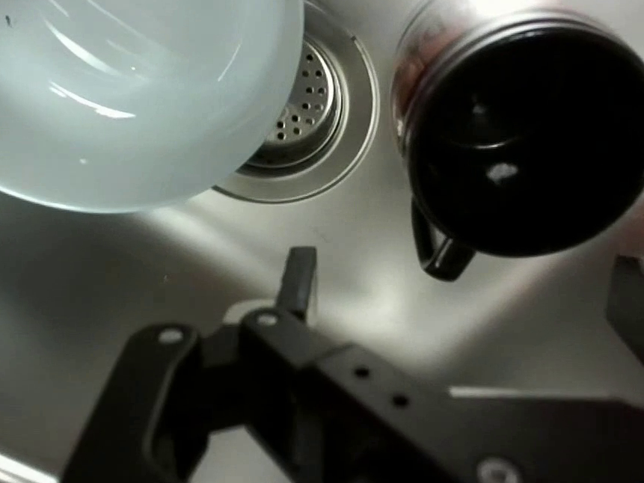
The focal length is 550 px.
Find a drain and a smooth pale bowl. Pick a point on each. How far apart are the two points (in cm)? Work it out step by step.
Drain: at (313, 149), depth ≈ 31.1 cm
Smooth pale bowl: at (80, 70), depth ≈ 28.3 cm
Difference in the image plane ≈ 12.4 cm
Depth difference = 31.1 − 28.3 = 2.8 cm
Distance = √(difference in the image plane² + depth difference²) = √(12.4² + 2.8²) = 12.7 cm
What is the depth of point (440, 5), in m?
0.250
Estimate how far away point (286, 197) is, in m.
0.322
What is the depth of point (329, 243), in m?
0.336
